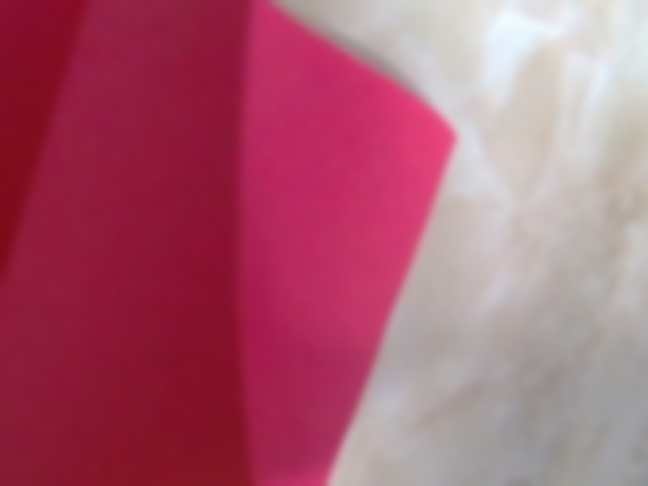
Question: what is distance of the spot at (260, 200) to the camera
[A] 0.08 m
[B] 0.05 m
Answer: A

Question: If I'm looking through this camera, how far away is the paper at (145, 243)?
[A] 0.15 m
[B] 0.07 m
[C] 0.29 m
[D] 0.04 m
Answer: B

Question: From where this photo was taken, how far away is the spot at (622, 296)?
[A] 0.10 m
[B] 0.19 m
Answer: B

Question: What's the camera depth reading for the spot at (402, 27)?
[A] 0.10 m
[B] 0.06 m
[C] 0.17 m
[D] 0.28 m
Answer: A

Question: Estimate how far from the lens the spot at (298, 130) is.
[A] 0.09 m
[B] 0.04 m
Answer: A

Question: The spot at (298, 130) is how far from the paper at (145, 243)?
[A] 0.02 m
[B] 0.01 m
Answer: A

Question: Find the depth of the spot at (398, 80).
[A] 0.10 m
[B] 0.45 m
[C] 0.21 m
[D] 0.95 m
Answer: A

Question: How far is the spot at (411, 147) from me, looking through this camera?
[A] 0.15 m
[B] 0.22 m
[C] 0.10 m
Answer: C

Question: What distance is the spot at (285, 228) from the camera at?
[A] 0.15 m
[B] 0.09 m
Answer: B

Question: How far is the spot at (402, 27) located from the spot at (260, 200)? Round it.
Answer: 0.03 m.

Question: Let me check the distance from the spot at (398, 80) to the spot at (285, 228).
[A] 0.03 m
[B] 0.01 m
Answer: A

